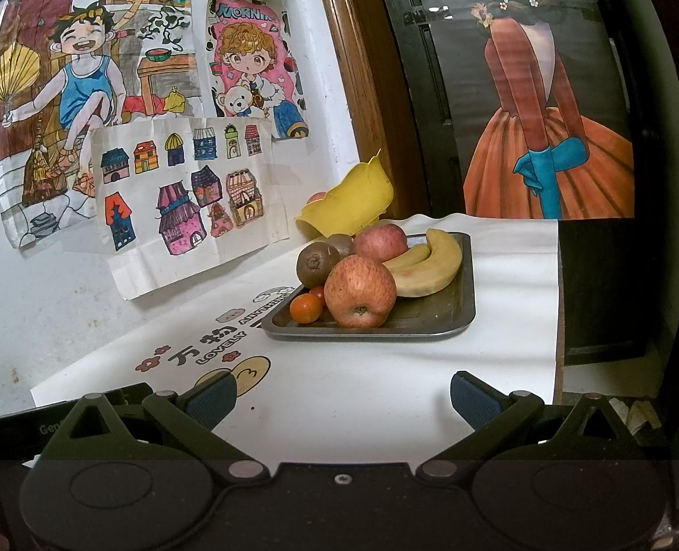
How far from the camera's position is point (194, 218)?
0.497 meters

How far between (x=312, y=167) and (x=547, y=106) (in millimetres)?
706

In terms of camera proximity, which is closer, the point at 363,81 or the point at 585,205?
the point at 363,81

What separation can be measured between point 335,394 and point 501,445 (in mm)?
171

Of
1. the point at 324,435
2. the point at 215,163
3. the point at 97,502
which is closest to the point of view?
the point at 97,502

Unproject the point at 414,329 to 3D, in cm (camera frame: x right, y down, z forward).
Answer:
(6.0, 4.3, 25.9)

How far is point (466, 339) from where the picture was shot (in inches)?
9.77

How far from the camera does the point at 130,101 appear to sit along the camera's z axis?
38.7 cm

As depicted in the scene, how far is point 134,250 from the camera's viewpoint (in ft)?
1.373

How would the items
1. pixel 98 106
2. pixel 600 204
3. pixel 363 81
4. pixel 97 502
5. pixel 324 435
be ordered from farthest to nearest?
1. pixel 600 204
2. pixel 363 81
3. pixel 98 106
4. pixel 324 435
5. pixel 97 502

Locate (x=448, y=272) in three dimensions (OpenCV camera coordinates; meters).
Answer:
(0.117, -0.004, 0.341)

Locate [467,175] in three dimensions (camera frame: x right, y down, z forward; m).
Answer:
(0.373, -0.297, 0.891)

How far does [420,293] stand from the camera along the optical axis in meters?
0.328

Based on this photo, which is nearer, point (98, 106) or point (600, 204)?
point (98, 106)

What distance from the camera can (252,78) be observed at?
58.2 cm

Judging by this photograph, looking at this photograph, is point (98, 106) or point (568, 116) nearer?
point (98, 106)

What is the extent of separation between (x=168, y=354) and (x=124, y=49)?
0.482m

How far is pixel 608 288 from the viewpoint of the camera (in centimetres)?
84.6

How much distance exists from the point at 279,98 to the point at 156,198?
0.368 m

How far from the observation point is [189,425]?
2.63 inches

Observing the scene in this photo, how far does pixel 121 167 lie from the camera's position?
39.1 centimetres

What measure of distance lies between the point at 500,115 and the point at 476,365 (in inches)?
33.96

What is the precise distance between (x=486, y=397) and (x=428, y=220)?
63.4cm
